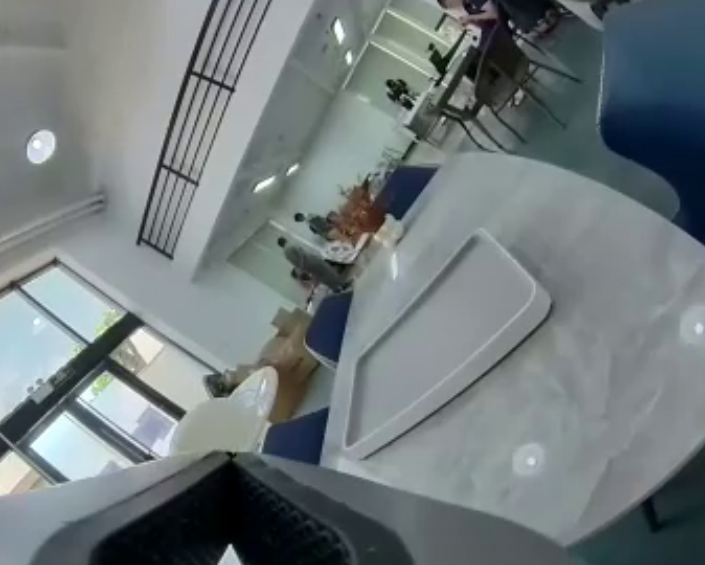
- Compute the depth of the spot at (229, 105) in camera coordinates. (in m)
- approximately 3.729m
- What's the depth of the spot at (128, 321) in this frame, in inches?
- approximately 149.3in
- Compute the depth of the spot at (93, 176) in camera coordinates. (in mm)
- approximately 4041mm
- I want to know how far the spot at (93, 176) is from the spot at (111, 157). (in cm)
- approximately 59.6cm
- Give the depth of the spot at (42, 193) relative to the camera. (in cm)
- approximately 349.3cm
